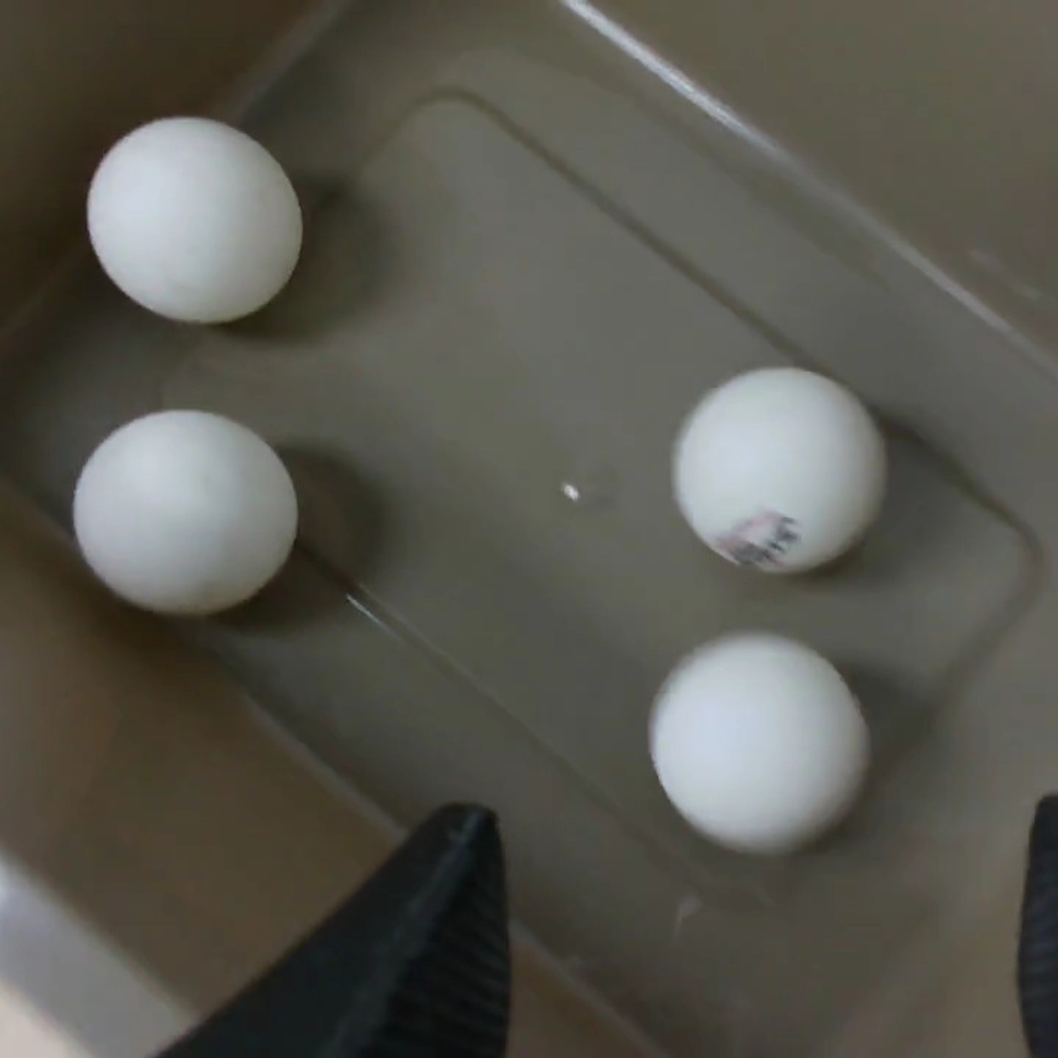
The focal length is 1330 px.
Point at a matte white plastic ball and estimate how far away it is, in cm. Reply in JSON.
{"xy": [187, 512], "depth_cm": 25.2}
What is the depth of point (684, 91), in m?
0.30
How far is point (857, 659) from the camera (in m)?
0.28
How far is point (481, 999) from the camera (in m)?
0.11
